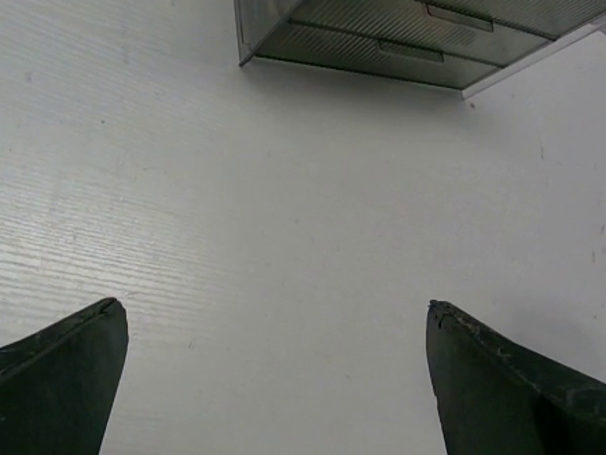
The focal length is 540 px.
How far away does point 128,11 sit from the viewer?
36.9 centimetres

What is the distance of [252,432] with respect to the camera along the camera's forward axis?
348mm

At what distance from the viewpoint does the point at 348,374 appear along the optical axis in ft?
1.309

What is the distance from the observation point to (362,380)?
1.328 feet

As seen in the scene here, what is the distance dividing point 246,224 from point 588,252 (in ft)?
1.406

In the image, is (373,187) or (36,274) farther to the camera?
(373,187)

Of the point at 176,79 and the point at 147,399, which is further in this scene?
the point at 176,79

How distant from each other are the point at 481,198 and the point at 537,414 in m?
0.473

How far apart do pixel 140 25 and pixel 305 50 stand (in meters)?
0.120

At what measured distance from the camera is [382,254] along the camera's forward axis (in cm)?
44.3

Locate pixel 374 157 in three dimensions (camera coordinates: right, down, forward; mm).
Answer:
(60, -59, 462)

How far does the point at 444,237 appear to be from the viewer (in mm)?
488

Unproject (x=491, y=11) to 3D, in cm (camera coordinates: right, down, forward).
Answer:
(13.3, -15.2, 38.8)

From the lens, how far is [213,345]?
34.8 centimetres

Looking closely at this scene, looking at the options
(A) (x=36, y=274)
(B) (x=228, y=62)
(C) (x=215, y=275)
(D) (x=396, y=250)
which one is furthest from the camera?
(D) (x=396, y=250)

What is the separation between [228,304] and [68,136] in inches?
5.74

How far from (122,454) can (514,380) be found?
0.277 m

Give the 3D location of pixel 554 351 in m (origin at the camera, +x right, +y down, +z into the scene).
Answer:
(0.252, 0.124, 0.536)

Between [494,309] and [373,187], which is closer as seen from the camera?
[373,187]

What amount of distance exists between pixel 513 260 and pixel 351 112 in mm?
223

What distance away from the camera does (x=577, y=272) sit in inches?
23.16

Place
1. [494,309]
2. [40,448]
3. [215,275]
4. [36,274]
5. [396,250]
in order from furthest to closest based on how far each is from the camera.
[494,309] > [396,250] > [215,275] > [36,274] > [40,448]

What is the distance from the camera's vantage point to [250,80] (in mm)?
410
